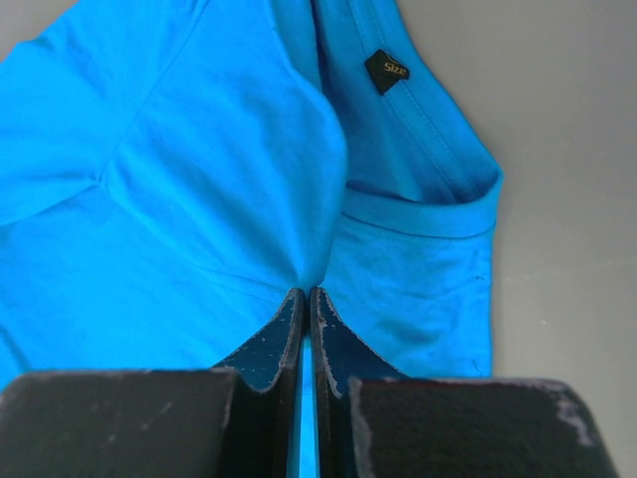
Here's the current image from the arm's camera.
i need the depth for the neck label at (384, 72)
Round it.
0.18 metres
